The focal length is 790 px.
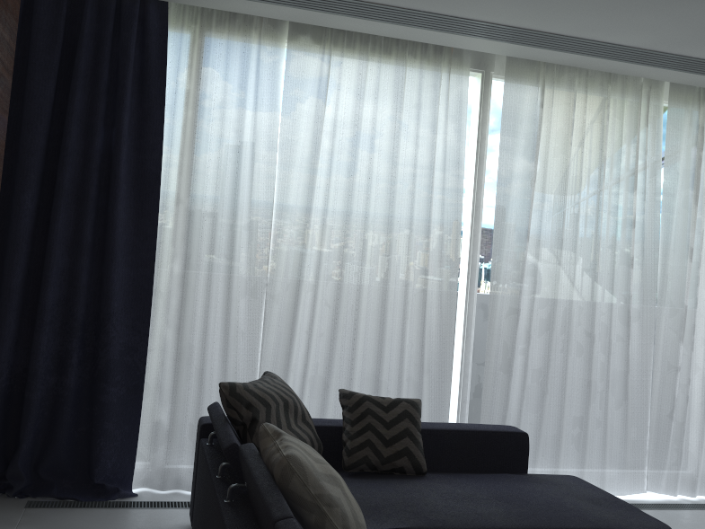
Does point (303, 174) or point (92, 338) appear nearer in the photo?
point (92, 338)

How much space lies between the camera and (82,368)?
13.4ft

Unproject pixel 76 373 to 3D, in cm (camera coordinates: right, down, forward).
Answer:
(-139, 55, 405)

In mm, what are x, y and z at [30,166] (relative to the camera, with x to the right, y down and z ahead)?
(-1592, -484, 3915)

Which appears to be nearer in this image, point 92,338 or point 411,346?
point 92,338

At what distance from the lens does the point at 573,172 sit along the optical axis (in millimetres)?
4754

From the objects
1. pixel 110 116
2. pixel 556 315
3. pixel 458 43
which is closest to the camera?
pixel 110 116

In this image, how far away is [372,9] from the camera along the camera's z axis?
154 inches

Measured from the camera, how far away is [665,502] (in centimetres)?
483

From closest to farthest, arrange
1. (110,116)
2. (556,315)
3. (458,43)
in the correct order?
(110,116)
(458,43)
(556,315)

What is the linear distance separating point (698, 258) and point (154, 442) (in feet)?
11.2

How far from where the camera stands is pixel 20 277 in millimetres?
3931

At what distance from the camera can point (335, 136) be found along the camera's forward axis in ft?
14.5

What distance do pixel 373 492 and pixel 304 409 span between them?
50 centimetres

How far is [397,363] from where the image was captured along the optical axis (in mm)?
4525

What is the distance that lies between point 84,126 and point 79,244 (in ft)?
1.99

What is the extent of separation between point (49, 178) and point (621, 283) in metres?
3.32

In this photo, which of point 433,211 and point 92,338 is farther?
point 433,211

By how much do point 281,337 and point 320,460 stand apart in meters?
1.92

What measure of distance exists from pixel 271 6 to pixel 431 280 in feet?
5.78

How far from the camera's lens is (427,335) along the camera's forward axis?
4571mm

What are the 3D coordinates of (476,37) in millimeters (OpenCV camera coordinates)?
(670, -1228, 4227)

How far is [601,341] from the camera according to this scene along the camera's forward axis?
15.8ft
